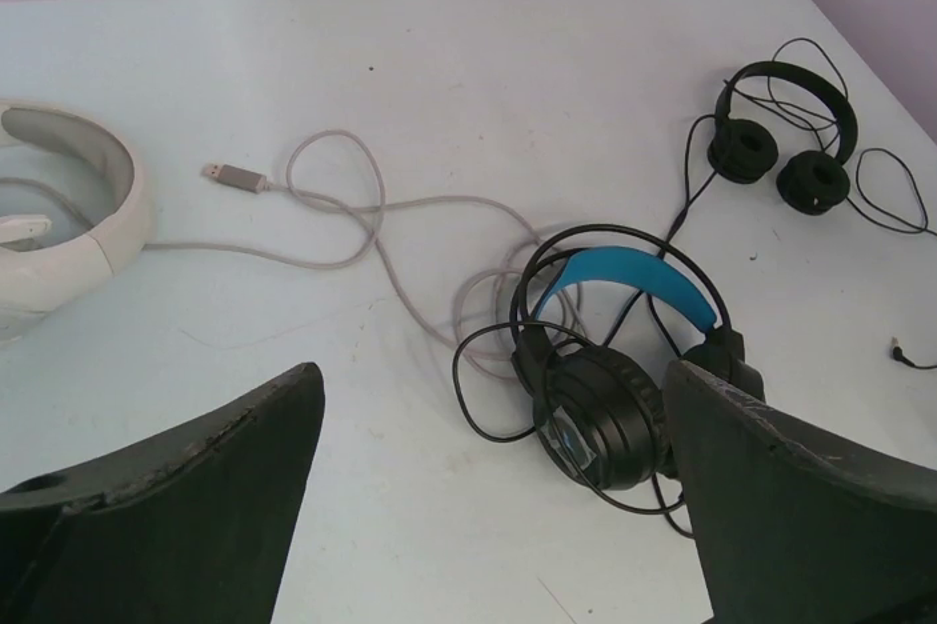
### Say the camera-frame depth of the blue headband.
approx. 490 millimeters

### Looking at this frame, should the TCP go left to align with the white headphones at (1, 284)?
yes

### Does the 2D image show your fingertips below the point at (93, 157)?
yes

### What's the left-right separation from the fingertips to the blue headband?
102 millimeters right

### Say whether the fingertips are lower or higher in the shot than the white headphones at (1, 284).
lower

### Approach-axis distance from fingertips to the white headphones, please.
approx. 147 millimeters

